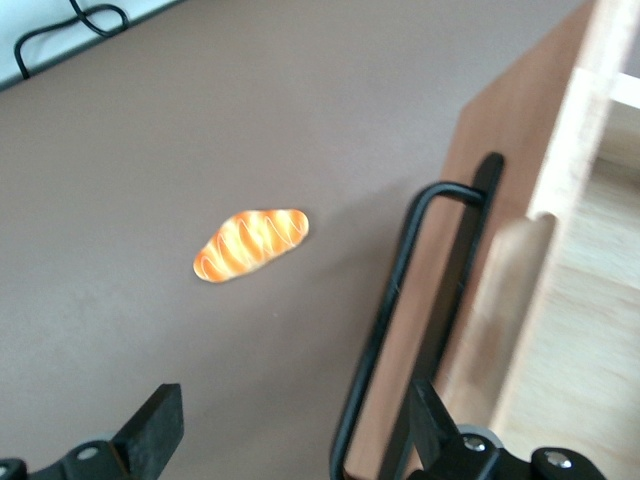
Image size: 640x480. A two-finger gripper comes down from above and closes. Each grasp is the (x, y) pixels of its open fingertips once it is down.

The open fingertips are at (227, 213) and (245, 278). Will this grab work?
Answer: Yes

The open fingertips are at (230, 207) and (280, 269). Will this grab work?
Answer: Yes

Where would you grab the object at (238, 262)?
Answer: [[234, 207], [268, 273]]

